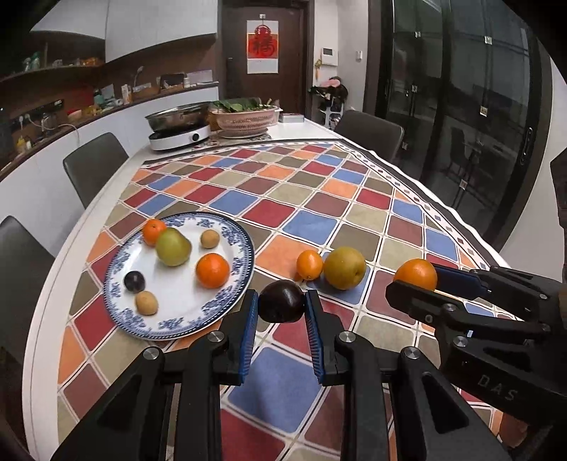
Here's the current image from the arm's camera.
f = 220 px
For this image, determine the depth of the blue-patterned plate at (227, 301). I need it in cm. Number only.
21.7
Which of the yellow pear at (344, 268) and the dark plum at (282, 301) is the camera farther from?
yellow pear
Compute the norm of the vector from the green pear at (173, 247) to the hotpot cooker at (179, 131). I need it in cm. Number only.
60.7
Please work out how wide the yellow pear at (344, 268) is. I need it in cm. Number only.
4.8
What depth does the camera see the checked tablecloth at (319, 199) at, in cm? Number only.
39.8
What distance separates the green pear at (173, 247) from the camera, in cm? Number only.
24.5
